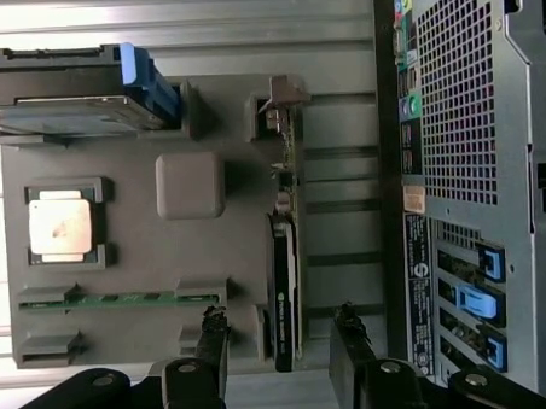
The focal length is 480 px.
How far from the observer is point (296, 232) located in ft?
0.897

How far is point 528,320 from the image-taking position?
19.8cm

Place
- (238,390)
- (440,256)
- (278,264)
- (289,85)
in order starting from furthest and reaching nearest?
(238,390) > (440,256) > (278,264) > (289,85)

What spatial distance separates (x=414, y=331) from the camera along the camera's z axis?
0.348 m

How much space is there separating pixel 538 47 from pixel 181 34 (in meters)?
0.238

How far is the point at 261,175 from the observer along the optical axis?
34.7 cm

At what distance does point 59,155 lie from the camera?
13.19 inches

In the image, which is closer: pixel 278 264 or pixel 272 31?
pixel 278 264

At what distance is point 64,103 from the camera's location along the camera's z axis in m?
0.194

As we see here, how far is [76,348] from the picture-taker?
33.9 cm

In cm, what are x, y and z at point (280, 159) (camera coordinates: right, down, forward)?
(0.6, -3.3, 34.7)

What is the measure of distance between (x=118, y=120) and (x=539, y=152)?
20.1 centimetres

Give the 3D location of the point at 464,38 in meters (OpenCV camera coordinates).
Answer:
(0.097, -0.084, 0.239)

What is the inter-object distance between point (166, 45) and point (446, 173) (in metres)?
0.214

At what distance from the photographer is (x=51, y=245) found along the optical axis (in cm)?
32.4

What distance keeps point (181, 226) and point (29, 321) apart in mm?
131

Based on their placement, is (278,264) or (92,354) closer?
(278,264)

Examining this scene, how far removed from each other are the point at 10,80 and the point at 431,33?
0.223 metres

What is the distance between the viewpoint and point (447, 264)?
323 mm

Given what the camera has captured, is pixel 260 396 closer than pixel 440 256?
No

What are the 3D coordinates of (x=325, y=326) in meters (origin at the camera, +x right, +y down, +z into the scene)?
(0.039, 0.091, 0.362)

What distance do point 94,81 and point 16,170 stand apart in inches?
7.30

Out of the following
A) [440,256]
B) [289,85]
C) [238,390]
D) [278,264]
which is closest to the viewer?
[289,85]
